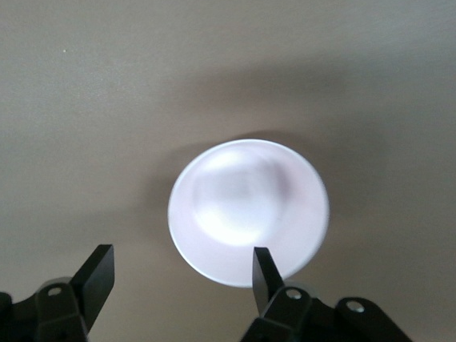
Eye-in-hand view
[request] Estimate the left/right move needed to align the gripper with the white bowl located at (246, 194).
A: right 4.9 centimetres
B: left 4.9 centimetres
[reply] A
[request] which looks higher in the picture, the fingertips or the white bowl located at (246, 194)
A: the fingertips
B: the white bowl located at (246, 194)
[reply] B
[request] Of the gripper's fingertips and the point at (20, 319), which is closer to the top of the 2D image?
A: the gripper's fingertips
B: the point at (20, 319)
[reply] A
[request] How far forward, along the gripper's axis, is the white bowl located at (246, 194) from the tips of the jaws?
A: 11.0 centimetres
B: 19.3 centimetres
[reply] A
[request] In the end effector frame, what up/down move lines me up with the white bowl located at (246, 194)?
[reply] Up 1.7 centimetres.
